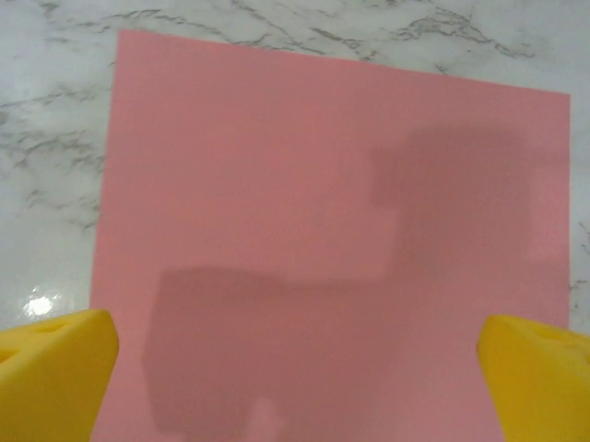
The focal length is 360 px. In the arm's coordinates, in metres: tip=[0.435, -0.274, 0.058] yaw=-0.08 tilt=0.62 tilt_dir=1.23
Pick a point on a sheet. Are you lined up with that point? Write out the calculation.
Sheet: at (331, 239)
Going straight down, the gripper lands at: (277, 306)
Gap right in the image ~ 0.021 m
Gap up in the image ~ 0.026 m
Image right, in the arm's axes = (cos(yaw), sin(yaw)) = (cos(-0.08), sin(-0.08)) = (0.997, -0.080)
Image up, in the arm's axes = (-sin(yaw), cos(yaw)) = (0.080, 0.997)
Move = gap right * image right + gap up * image up = 0.021 * (0.997, -0.080) + 0.026 * (0.080, 0.997) = (0.023, 0.024) m
Target = tip + move = (0.435, -0.274) + (0.023, 0.024) = (0.458, -0.250) m
Length of the move = sqrt(0.023**2 + 0.024**2) = 0.033 m
Lined up (within 0.02 m)? 0.033 >= 0.02, so no
